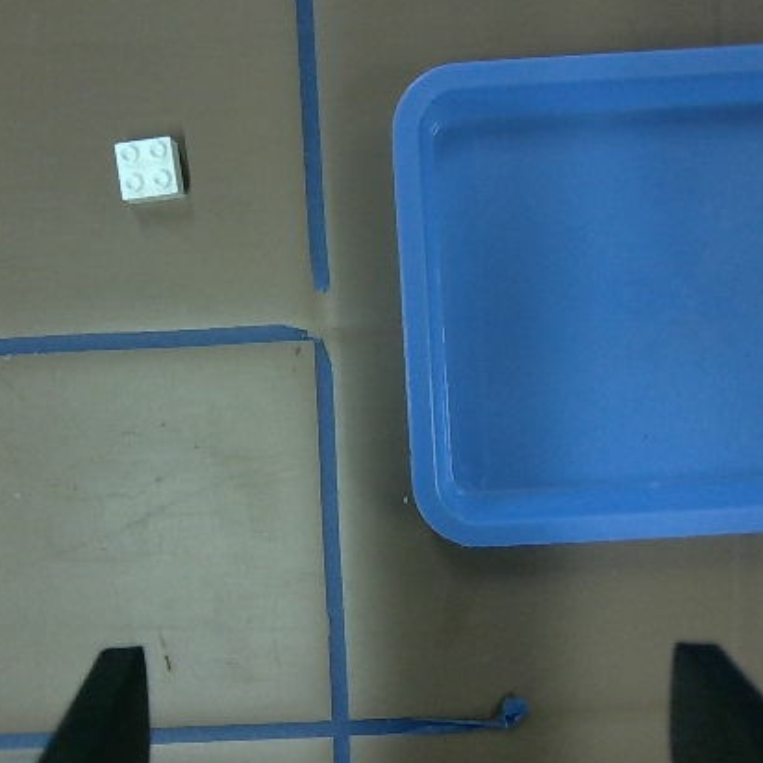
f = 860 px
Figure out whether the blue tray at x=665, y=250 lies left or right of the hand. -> right
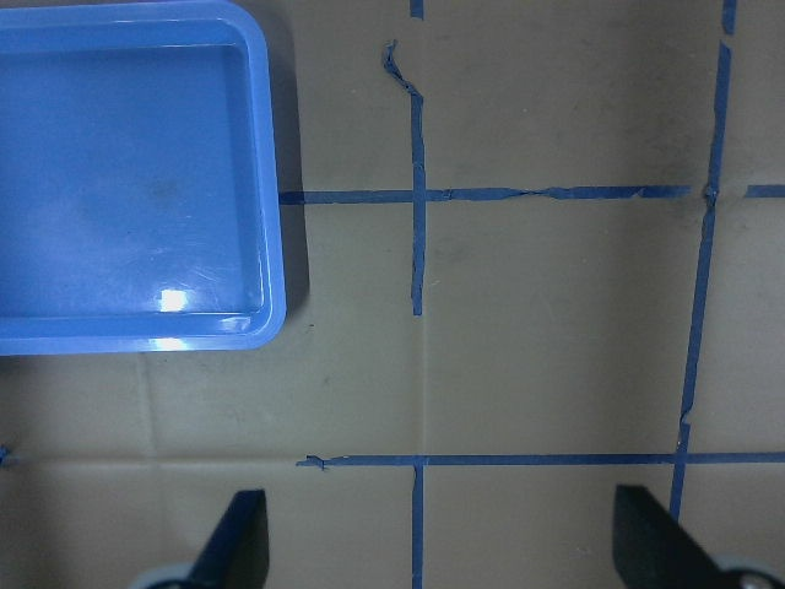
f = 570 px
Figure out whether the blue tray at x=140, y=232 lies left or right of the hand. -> left
